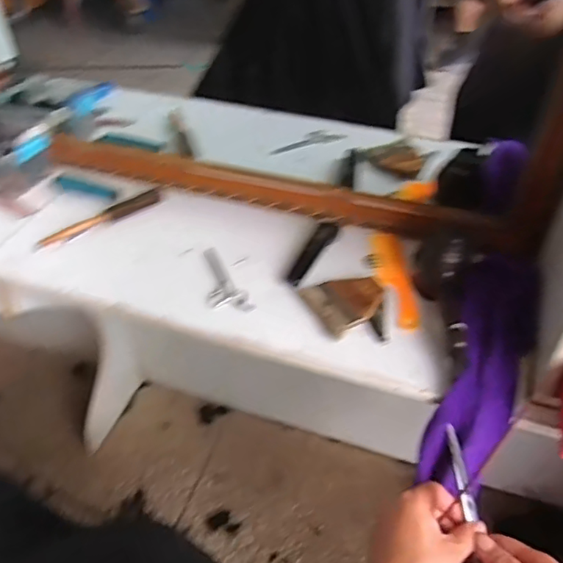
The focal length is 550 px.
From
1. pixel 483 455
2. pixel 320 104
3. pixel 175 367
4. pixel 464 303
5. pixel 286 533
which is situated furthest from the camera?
pixel 320 104

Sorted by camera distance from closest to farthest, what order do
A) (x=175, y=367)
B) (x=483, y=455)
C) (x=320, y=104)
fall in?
(x=483, y=455) → (x=175, y=367) → (x=320, y=104)

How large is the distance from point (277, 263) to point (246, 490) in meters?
0.743

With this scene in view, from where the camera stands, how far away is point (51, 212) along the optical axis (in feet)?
3.567

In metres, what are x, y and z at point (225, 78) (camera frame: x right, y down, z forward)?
(-0.193, -0.696, 1.888)

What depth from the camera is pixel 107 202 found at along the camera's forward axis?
110.8cm

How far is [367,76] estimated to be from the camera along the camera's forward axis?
5.507 ft

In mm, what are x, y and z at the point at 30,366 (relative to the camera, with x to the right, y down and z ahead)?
(-762, 258, 1675)

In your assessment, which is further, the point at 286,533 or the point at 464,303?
the point at 286,533

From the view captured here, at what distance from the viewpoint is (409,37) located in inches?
68.66

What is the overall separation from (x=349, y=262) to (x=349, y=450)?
73.4cm

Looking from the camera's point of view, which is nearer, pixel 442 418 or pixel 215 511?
pixel 442 418

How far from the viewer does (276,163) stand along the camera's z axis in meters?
1.288

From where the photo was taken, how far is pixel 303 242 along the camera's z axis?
0.963m

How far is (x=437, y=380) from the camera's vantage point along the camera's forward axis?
781 millimetres

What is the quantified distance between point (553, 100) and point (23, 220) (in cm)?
95.9

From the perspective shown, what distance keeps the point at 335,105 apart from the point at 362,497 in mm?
1180

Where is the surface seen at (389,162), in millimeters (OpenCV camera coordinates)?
(228, -253, 1168)

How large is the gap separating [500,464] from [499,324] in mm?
860

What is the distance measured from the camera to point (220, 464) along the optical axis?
147.5 cm

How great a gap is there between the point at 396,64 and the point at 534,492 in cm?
128.8

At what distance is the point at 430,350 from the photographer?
806 millimetres

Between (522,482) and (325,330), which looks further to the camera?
(522,482)
